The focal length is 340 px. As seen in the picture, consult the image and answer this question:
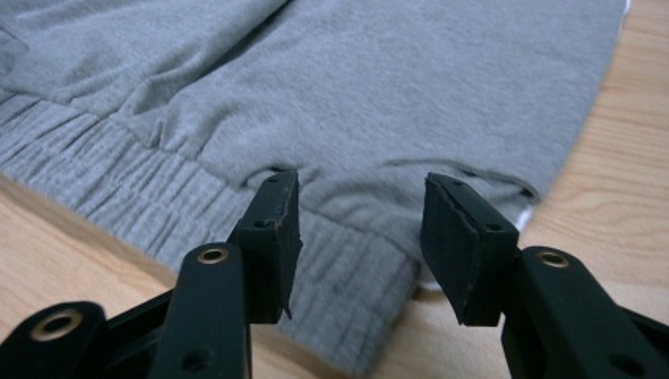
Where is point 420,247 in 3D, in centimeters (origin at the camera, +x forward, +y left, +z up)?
(10.3, -2.6, -1.7)

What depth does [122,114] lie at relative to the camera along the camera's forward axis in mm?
169

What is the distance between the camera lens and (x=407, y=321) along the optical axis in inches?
4.53

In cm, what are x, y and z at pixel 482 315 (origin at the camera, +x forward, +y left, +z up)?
(7.6, -3.3, -2.8)

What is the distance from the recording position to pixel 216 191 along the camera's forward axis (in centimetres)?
13.1

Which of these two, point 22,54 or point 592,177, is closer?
point 592,177

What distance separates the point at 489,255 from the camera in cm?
7.2

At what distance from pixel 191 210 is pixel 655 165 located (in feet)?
0.625

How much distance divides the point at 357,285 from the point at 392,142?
69 mm

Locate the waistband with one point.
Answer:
(196, 206)

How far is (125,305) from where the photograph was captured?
11.8 centimetres

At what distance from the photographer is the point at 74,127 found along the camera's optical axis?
17.0 cm

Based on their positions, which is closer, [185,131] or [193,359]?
[193,359]

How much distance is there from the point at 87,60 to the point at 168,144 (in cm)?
9.7

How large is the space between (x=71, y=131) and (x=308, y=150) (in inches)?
4.83

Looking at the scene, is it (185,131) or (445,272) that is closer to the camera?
(445,272)

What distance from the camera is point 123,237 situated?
0.121 meters

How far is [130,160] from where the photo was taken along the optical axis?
0.152 metres
